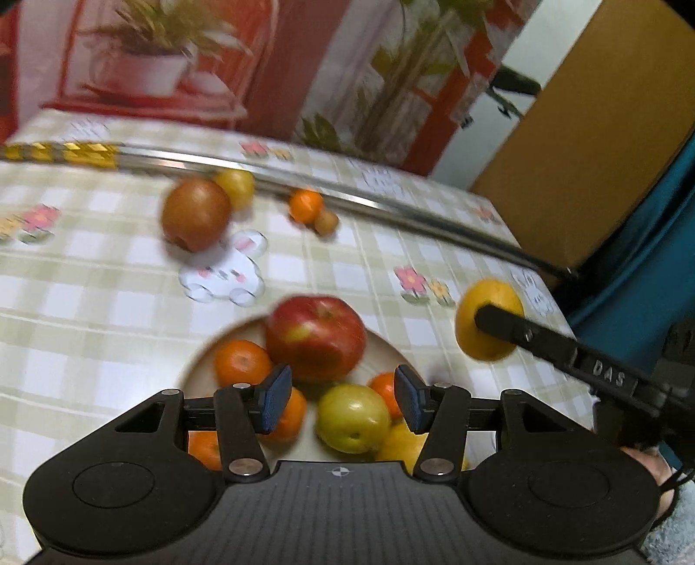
Operator: Say the depth of the yellow fruit at [237, 187]. In inches, please.
Robot: 11.3 inches from the camera.
Operator: Roughly how far is the long metal rod at [348, 196] from the yellow fruit at [237, 187] in the actual scene in inches?
Robot: roughly 5.4 inches
Operator: Which is closest to the camera between the beige plate at [196, 370] and the cardboard box at [587, 152]?
Robot: The beige plate is closest.
Operator: Guess how far the small brown fruit at [326, 222] is from the lens. In inches, please.
Robot: Close to 13.0 inches.
Operator: Is the long metal rod at [348, 196] less than 33 inches from the camera? (Y/N)
Robot: Y
Operator: What's the distance from my viewpoint to the small tangerine at [306, 204] in inches?
Robot: It's 12.9 inches away.
Operator: Say the depth of the red apple at [315, 337]. In inches, please.
Robot: 7.3 inches or so.
